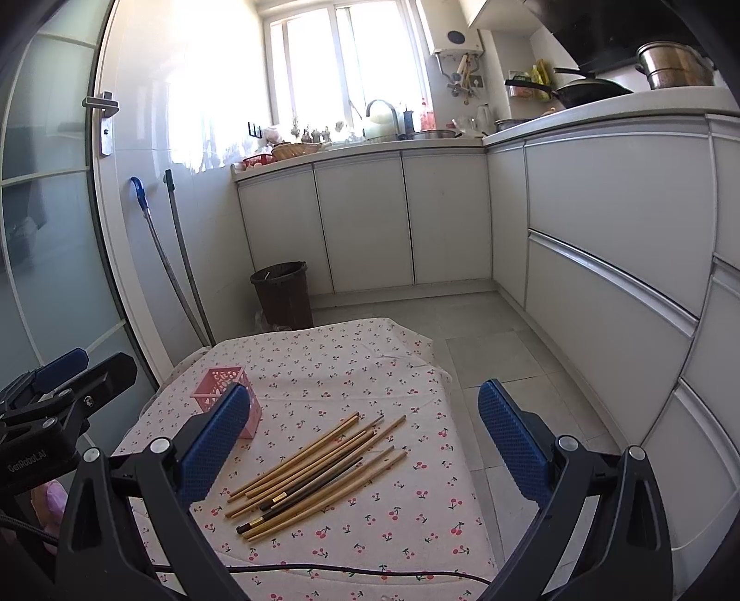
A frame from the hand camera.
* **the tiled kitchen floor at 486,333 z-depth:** 106.5 cm.
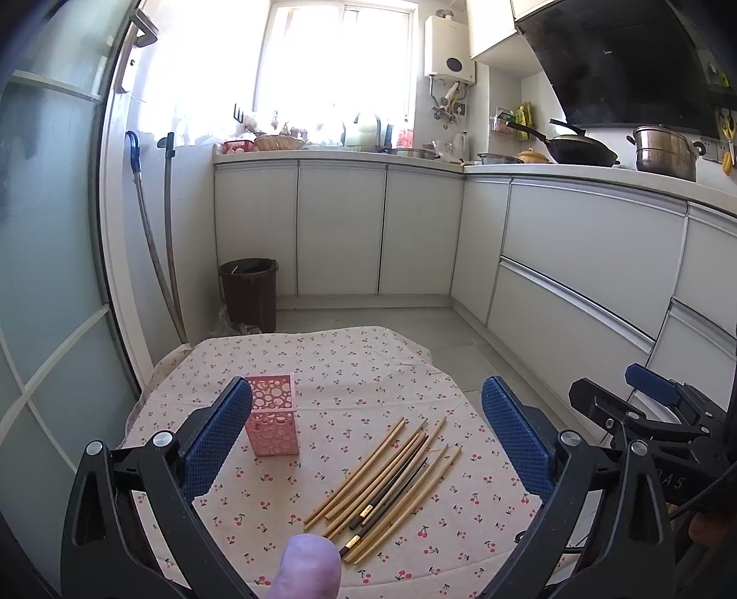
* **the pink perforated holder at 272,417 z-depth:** 32.1 cm.
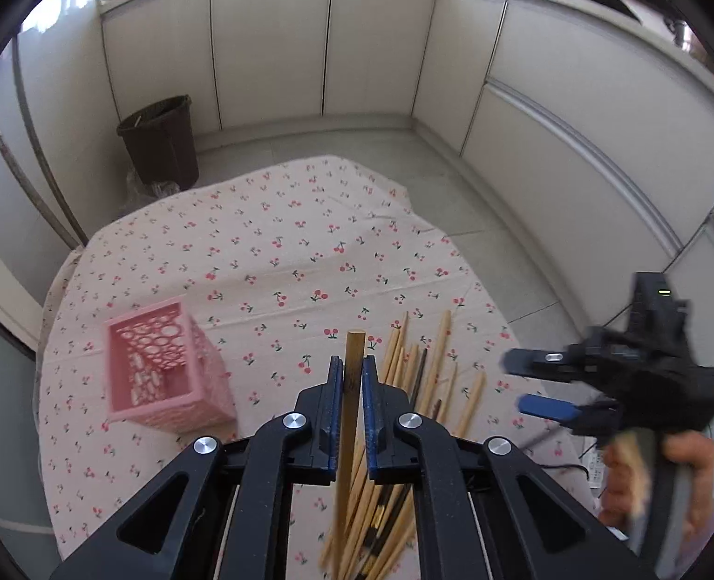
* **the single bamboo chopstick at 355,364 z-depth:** 12.0 cm.
